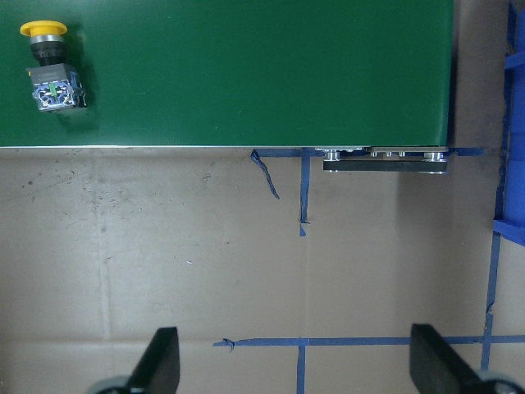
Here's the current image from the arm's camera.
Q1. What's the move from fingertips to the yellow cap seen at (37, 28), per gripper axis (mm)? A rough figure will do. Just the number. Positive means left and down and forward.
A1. (224, -192, 215)

